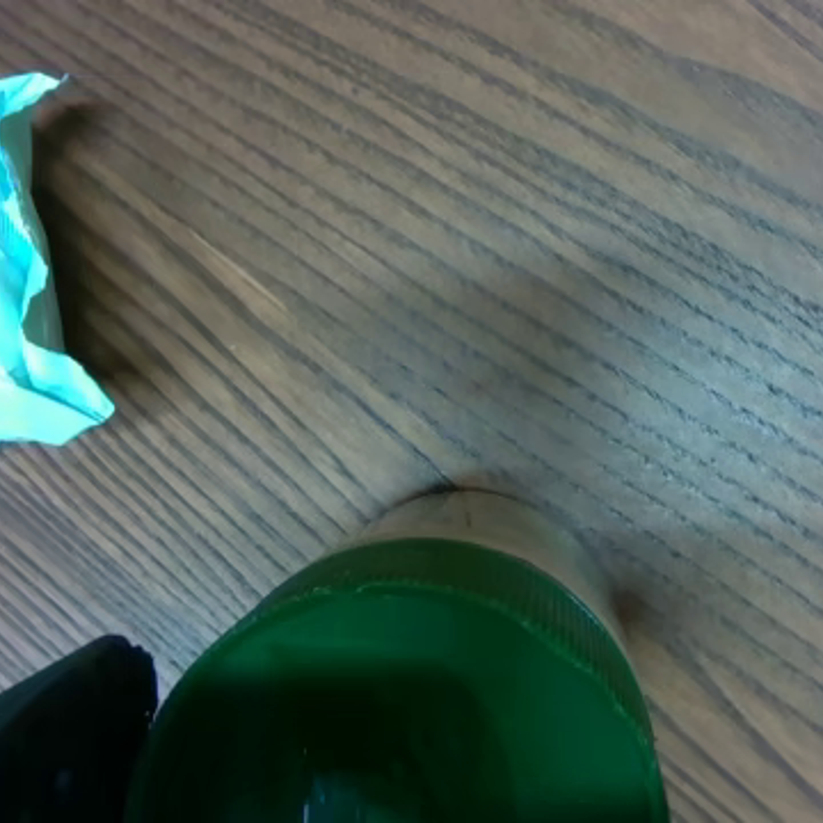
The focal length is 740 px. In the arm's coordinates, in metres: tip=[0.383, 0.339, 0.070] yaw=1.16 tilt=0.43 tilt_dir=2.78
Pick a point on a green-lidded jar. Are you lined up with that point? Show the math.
Green-lidded jar: pixel (412, 696)
Spot straight below the gripper: (508, 680)
Gap right in the picture ≈ -0.011 m
Gap up in the picture ≈ 0.003 m
Picture right, in the arm's axes = (cos(yaw), sin(yaw)) = (cos(1.16), sin(1.16)) = (0.399, 0.917)
Picture up, in the arm's axes = (-sin(yaw), cos(yaw)) = (-0.917, 0.399)
Move = gap right × picture right + gap up × picture up = -0.011 × (0.399, 0.917) + 0.003 × (-0.917, 0.399) = (-0.007, -0.009) m
Goal = tip + move = (0.383, 0.339) + (-0.007, -0.009) = (0.376, 0.330) m
Length of the move = √((-0.007)² + (-0.009)²) = 0.011 m
Lined up (within 0.02 m)? 0.011 < 0.02, so yes
